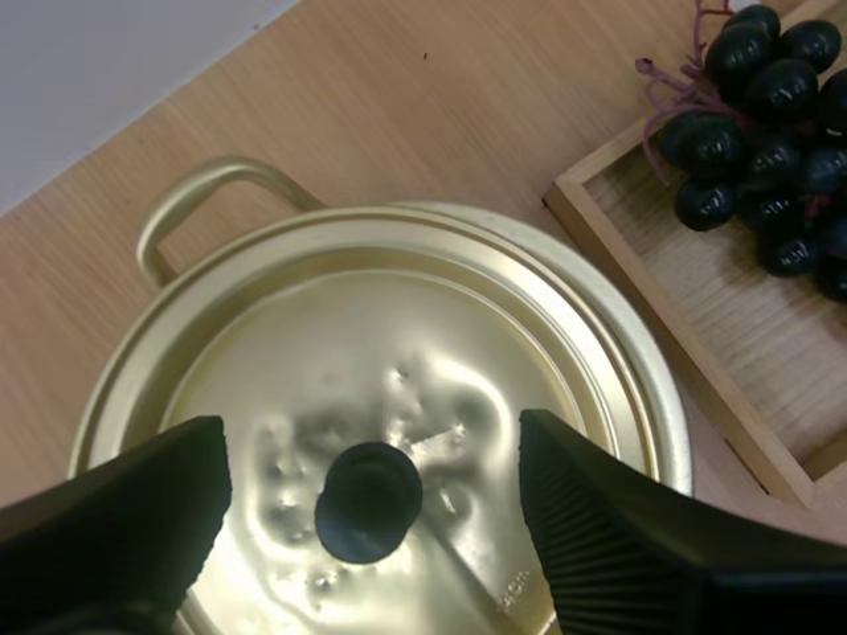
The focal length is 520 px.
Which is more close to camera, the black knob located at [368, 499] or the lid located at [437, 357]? the black knob
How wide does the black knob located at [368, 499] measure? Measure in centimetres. 2.5 cm
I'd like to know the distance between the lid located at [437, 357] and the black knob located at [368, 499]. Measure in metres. 0.049 m
